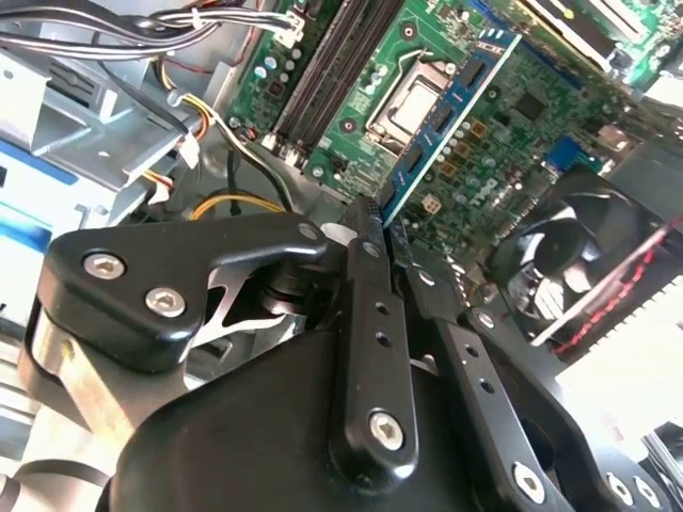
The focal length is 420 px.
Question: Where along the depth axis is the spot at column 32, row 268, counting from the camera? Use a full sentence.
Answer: The scene depth at the spot at column 32, row 268 is 199 millimeters.

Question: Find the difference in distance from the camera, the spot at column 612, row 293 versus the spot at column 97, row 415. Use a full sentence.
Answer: The camera's distance to the spot at column 612, row 293 is greater than its distance to the spot at column 97, row 415 by 143 millimeters.

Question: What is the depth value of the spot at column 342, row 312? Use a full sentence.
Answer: The scene depth at the spot at column 342, row 312 is 98 millimeters.

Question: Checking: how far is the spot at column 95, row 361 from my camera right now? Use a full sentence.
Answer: The spot at column 95, row 361 has a depth from the camera of 71 millimeters.

